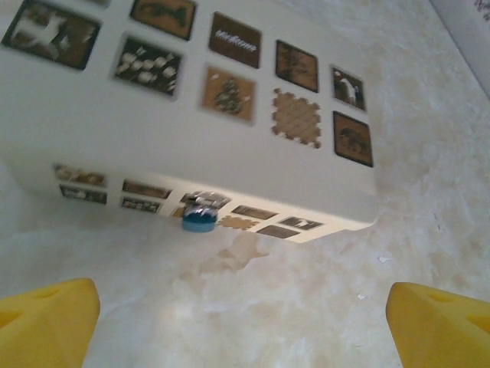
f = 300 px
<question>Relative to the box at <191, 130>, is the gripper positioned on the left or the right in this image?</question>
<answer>Right.</answer>
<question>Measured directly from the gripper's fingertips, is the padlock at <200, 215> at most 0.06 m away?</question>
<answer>No.</answer>
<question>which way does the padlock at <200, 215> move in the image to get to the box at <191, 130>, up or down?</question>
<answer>Up.</answer>
